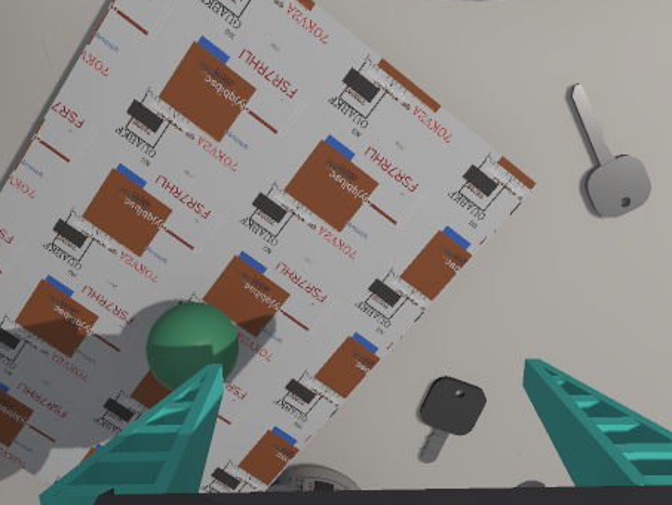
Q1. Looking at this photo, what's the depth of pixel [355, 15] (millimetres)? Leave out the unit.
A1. 213

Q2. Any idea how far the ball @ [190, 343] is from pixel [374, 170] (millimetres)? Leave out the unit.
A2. 92

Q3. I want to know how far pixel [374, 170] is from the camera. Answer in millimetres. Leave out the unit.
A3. 214

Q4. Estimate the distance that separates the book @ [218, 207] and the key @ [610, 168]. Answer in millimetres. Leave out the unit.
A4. 152

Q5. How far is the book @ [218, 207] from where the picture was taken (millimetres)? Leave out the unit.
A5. 220

